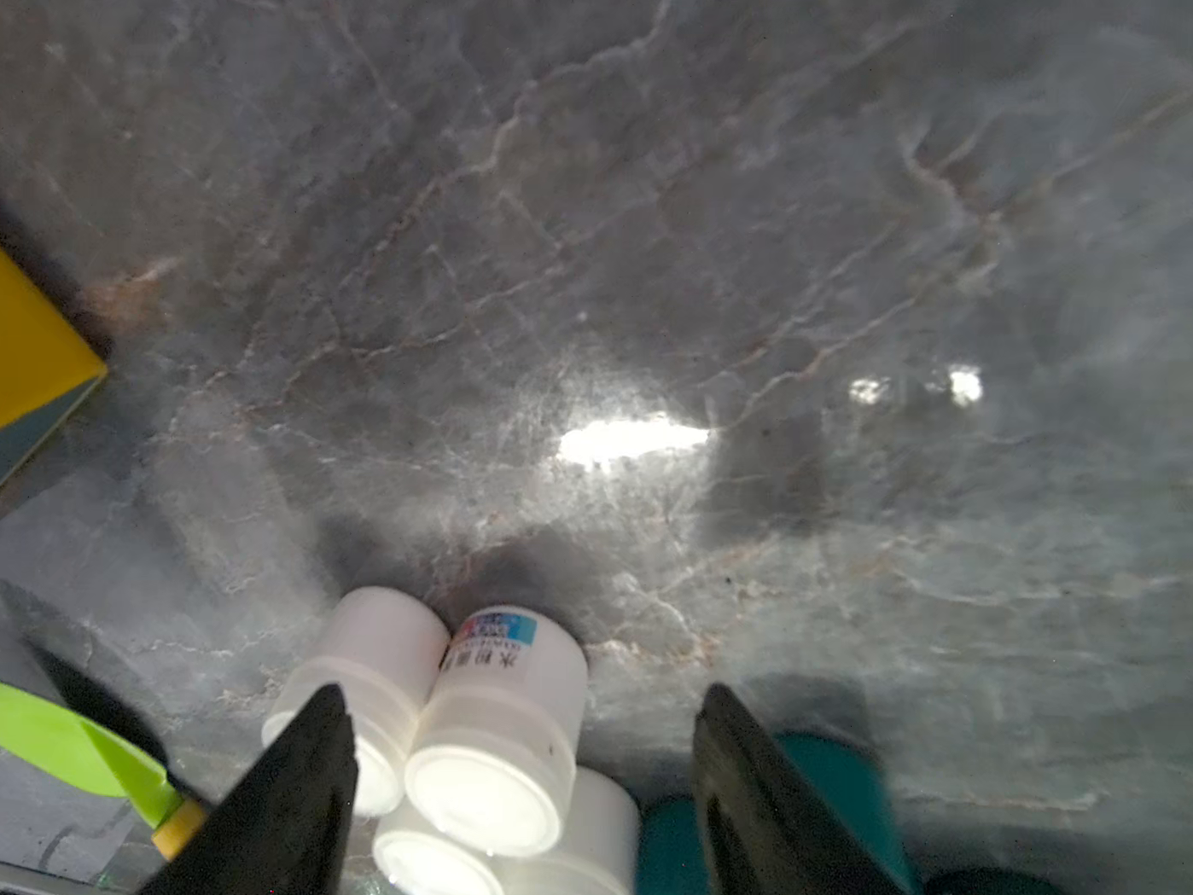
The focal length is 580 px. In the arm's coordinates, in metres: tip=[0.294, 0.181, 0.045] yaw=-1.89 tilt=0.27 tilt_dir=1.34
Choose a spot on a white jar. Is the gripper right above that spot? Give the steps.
White jar: at (573, 884)
Where the gripper would land: (560, 570)
Error right in the image ≈ 0.010 m
Error up in the image ≈ -0.067 m
Image right, in the arm's axes = (cos(yaw), sin(yaw)) = (cos(-1.89), sin(-1.89)) = (-0.314, -0.949)
Image up, in the arm's axes = (-sin(yaw), cos(yaw)) = (0.949, -0.314)
Move = error right * image right + error up * image up = 0.010 * (-0.314, -0.949) + (-0.067) * (0.949, -0.314) = (-0.067, 0.012) m
New position = tip + move = (0.294, 0.181) + (-0.067, 0.012) = (0.227, 0.193) m
Distance to move = sqrt((-0.067)^2 + 0.012^2) = 0.068 m
Lined up (within 0.02 m)? 0.068 >= 0.02, so no
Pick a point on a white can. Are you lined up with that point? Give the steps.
White can: at (385, 638)
Where the gripper would land: (560, 570)
Error right in the image ≈ -0.038 m
Error up in the image ≈ -0.018 m
Image right, in the arm's axes = (cos(yaw), sin(yaw)) = (cos(-1.89), sin(-1.89)) = (-0.314, -0.949)
Image up, in the arm's axes = (-sin(yaw), cos(yaw)) = (0.949, -0.314)
Move = error right * image right + error up * image up = -0.038 * (-0.314, -0.949) + (-0.018) * (0.949, -0.314) = (-0.005, 0.042) m
New position = tip + move = (0.294, 0.181) + (-0.005, 0.042) = (0.289, 0.223) m
Distance to move = sqrt((-0.005)^2 + 0.042^2) = 0.042 m
Lined up (within 0.02 m)? 0.042 >= 0.02, so no
